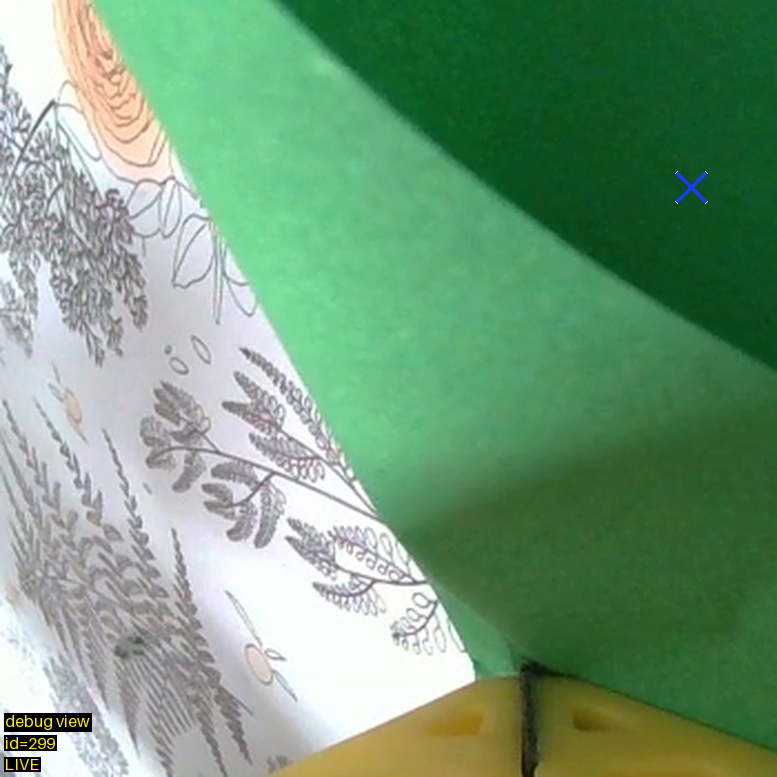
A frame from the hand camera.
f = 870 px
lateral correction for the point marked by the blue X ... right
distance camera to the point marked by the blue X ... 59 mm
